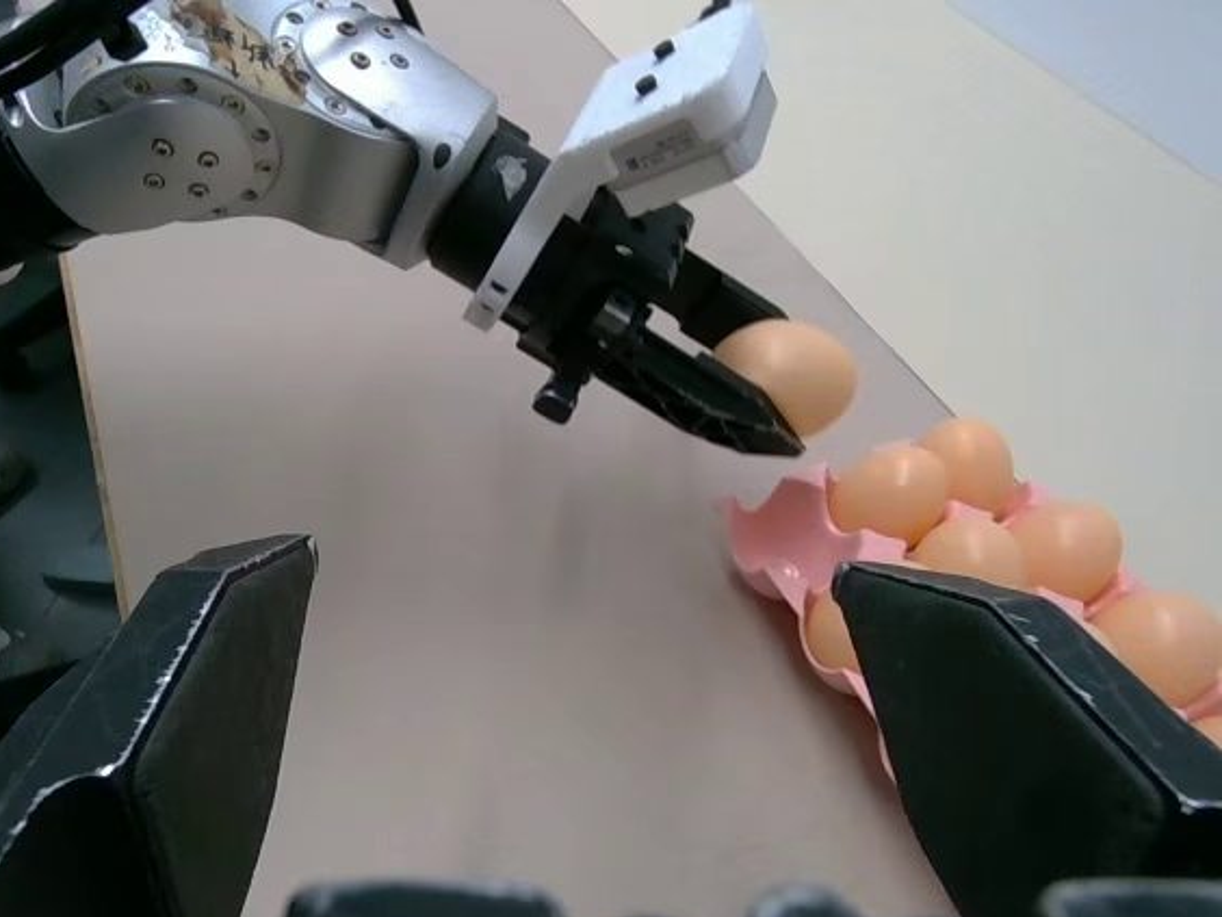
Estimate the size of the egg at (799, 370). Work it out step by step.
Actual size ≈ 4.7 cm
Edges: (752, 325), (844, 413)
Size in pixels = √((844 - 752)² + (413 - 325)²) = 127 px
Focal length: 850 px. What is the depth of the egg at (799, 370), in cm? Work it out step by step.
Distance from the camera = focal length · actual size / size in pixels = 850 · 4.7 / 127 = 31.5 cm
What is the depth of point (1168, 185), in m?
0.613
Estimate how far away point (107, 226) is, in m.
0.248
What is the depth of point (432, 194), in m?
0.253
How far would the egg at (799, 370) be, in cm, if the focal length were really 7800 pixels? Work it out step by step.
Distance from the camera = focal length · actual size / size in pixels = 7800 · 4.7 / 127 = 288.7 cm
